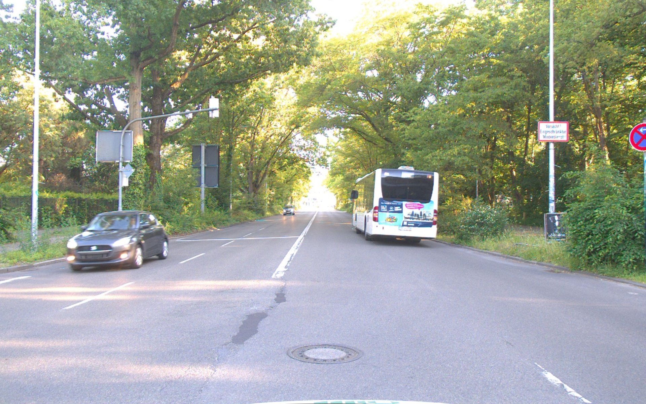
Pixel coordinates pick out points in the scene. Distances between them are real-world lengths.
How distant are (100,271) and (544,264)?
11976mm

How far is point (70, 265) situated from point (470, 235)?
14516 mm

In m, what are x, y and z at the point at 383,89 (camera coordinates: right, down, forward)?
(4.30, -8.13, 42.46)

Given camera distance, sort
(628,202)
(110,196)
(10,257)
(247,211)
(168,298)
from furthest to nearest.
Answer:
(247,211) > (110,196) > (10,257) > (628,202) > (168,298)

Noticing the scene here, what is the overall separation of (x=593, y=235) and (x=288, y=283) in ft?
24.1

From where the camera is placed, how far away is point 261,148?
65.0m

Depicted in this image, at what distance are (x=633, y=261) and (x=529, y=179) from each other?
953 inches

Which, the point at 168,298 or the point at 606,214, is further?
the point at 606,214

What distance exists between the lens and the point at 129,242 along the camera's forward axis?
1431 cm

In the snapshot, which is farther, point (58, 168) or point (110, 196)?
point (58, 168)

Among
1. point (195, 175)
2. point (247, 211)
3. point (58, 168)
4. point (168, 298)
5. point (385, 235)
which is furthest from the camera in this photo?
point (247, 211)

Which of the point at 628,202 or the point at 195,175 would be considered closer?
the point at 628,202

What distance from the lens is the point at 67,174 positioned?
50205mm

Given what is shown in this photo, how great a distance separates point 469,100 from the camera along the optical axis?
2738cm

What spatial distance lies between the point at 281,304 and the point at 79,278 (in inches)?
254

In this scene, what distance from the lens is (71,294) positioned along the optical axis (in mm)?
10021

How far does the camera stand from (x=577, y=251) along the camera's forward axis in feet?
44.8

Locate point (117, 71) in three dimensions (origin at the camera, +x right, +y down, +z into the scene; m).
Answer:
(-9.95, -5.72, 25.67)

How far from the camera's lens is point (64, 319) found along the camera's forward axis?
7.48m

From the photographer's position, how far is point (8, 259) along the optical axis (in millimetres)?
15748

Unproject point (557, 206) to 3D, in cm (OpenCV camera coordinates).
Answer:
(1402, 43, 3330)

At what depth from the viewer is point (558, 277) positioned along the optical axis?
40.1ft

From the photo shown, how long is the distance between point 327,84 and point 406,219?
26.6 meters
